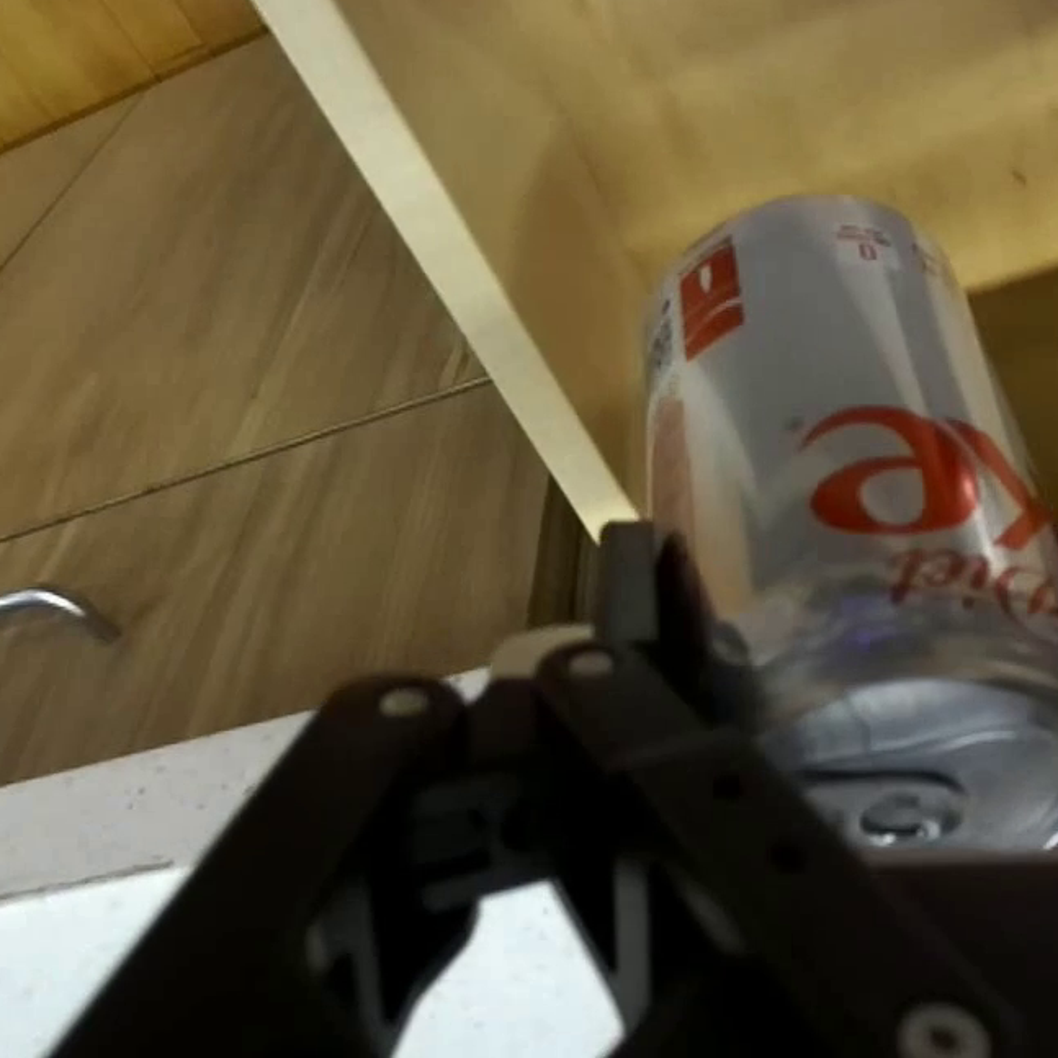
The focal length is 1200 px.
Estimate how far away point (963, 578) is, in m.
0.13
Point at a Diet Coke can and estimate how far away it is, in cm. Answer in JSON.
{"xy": [841, 483], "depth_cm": 14.4}
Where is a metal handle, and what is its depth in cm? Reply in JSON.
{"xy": [35, 597], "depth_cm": 38.8}
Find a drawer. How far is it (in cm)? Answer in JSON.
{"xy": [326, 564], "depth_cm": 38.4}
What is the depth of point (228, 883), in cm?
9.3
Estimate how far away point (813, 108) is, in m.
0.30
